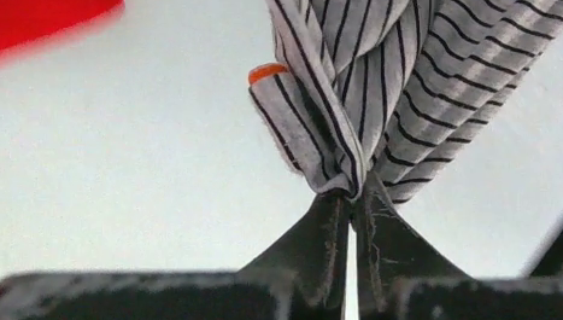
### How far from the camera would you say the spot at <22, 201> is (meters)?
Looking through the camera, the spot at <22, 201> is about 0.234m away.

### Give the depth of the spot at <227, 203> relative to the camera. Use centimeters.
The spot at <227, 203> lies at roughly 26.5cm from the camera.

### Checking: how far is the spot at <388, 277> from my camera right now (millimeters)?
Relative to the camera, the spot at <388, 277> sits at a depth of 75mm.

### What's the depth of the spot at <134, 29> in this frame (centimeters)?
The camera sees the spot at <134, 29> at a depth of 21.9cm.

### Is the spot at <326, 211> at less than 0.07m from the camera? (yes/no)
No

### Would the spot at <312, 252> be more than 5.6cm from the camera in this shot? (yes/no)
Yes

